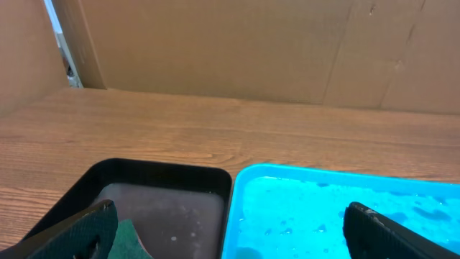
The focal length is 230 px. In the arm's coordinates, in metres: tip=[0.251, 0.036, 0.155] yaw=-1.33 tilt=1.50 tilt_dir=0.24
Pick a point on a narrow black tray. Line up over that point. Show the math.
Narrow black tray: at (165, 208)
Going straight down, the gripper lands: below the image
Offset right in the image: about -0.074 m
Offset up in the image: about 0.142 m
Image right, in the arm's axes = (cos(yaw), sin(yaw)) = (cos(-1.33), sin(-1.33)) = (0.238, -0.971)
Image up, in the arm's axes = (-sin(yaw), cos(yaw)) = (0.971, 0.238)
Move = offset right * image right + offset up * image up = -0.074 * (0.238, -0.971) + 0.142 * (0.971, 0.238) = (0.120, 0.106) m
New position = tip + move = (0.251, 0.036) + (0.120, 0.106) = (0.371, 0.142) m
Distance to move = sqrt(0.120^2 + 0.106^2) = 0.160 m
Lined up already (within 0.02 m)? 0.160 >= 0.02, so no
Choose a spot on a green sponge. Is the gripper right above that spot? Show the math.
Green sponge: at (126, 241)
Going straight down, the gripper lands: below the image
Offset right in the image: about -0.094 m
Offset up in the image: about 0.076 m
Image right, in the arm's axes = (cos(yaw), sin(yaw)) = (cos(-1.33), sin(-1.33)) = (0.238, -0.971)
Image up, in the arm's axes = (-sin(yaw), cos(yaw)) = (0.971, 0.238)
Move = offset right * image right + offset up * image up = -0.094 * (0.238, -0.971) + 0.076 * (0.971, 0.238) = (0.051, 0.109) m
New position = tip + move = (0.251, 0.036) + (0.051, 0.109) = (0.302, 0.145) m
Distance to move = sqrt(0.051^2 + 0.109^2) = 0.120 m
Lined up (within 0.02 m)? 0.120 >= 0.02, so no
